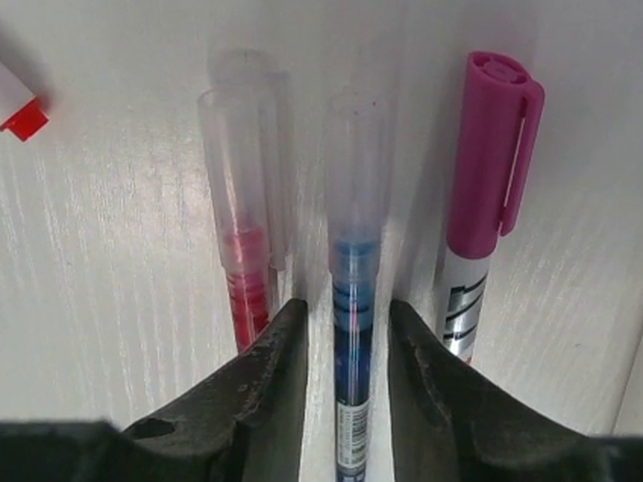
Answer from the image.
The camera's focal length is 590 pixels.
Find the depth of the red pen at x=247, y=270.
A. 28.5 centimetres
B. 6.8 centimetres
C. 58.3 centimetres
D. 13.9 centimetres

D. 13.9 centimetres

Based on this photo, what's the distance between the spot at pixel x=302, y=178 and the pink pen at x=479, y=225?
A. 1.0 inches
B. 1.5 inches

B. 1.5 inches

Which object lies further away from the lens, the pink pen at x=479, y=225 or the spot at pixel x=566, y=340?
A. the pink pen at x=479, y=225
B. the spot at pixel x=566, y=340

B. the spot at pixel x=566, y=340

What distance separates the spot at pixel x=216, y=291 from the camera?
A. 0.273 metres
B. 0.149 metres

B. 0.149 metres

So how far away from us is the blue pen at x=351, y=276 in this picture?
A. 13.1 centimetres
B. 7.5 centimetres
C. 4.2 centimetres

A. 13.1 centimetres

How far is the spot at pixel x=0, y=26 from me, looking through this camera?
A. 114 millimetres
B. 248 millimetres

A. 114 millimetres

